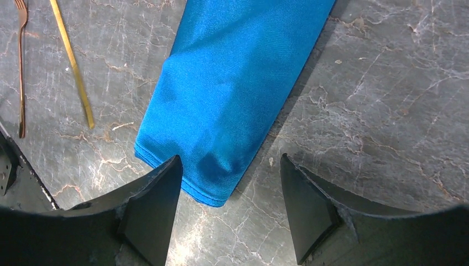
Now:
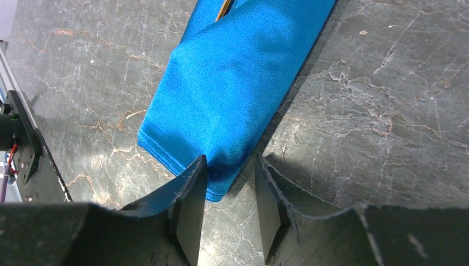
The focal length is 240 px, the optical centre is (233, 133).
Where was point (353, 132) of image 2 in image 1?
[331, 149]
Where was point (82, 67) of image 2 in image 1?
[56, 75]
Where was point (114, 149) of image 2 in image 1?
[103, 160]
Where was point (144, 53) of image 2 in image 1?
[125, 65]
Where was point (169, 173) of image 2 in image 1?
hidden
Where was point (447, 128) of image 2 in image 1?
[405, 148]
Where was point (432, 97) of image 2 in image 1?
[394, 122]
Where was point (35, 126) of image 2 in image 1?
[7, 134]
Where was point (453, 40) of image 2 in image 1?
[410, 75]
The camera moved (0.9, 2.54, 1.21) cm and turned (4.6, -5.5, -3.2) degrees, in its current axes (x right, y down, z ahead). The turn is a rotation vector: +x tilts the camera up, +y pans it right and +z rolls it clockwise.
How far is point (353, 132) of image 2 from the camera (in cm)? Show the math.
Match in image 1: (331, 149)
Lens distortion: small
Without the rotation = (331, 149) rotated by (-4.6, 5.5, 3.2) degrees = (359, 176)
Parallax in y = 176 − 132 = 44 px
Pixels from centre = 176 − 133 = 43 px
Depth = (focal length × move down − pixels from centre × move ahead) / parallax = (240 × 2.54 − 43 × 1.21) / 44 = (609.6 − 52.03) / 44 = 557.57 / 44 = 12.7 cm
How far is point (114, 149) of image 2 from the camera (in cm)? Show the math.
Match in image 1: (103, 160)
Lens distortion: small
Without the rotation = (103, 160) rotated by (-4.6, 5.5, 3.2) degrees = (128, 172)
Parallax in y = 172 − 149 = 23 px
Pixels from centre = 172 − 133 = 39 px
Depth = (focal length × move down − pixels from centre × move ahead) / parallax = (240 × 2.54 − 39 × 1.21) / 23 = (609.6 − 47.19) / 23 = 562.41 / 23 = 24.5 cm
